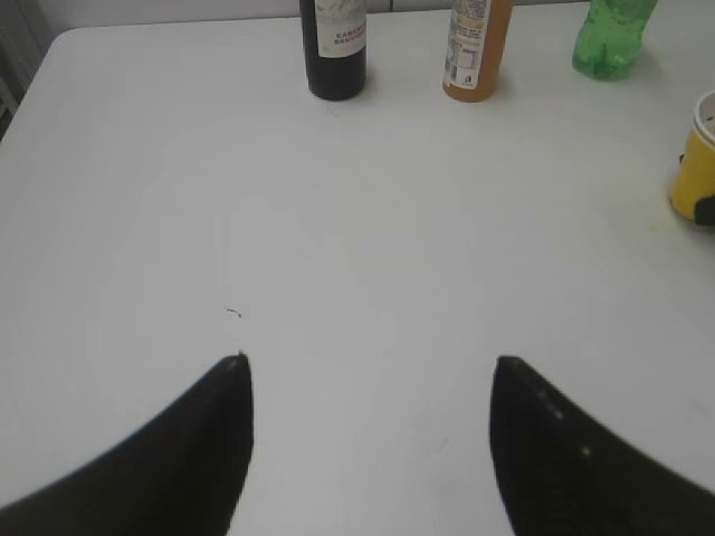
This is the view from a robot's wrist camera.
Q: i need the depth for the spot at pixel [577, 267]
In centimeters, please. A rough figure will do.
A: Roughly 41 centimeters from the viewpoint.
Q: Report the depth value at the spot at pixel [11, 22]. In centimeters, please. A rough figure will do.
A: The spot at pixel [11, 22] sits about 62 centimeters away.
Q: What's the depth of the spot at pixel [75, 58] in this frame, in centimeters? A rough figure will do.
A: I'd say 58 centimeters.
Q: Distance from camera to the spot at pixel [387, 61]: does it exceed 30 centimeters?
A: yep
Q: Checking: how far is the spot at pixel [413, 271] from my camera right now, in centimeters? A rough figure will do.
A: 41 centimeters.
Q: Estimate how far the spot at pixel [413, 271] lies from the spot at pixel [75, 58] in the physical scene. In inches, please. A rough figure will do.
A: approx 17 inches
